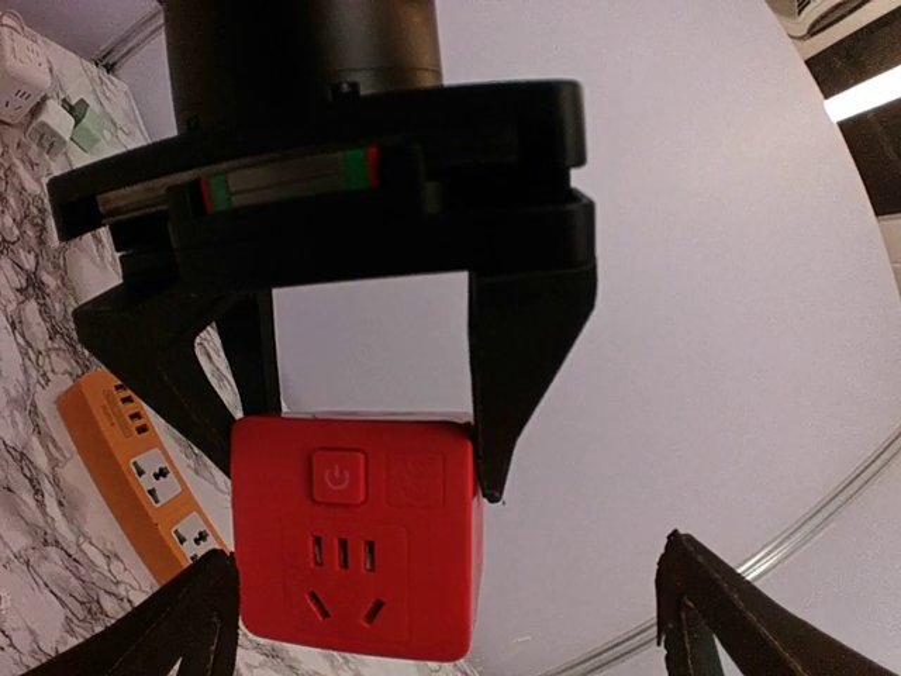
Operator: Scanning the image from left to right, would you reach the orange power strip after or before the gripper?
Robot: Before
Operator: When the red cube plug is pulled away from the orange power strip, which side of the red cube plug goes last, right or left?
Robot: Left
Operator: Is `depth(the red cube plug) - depth(the orange power strip)` positive or negative?
Robot: Negative
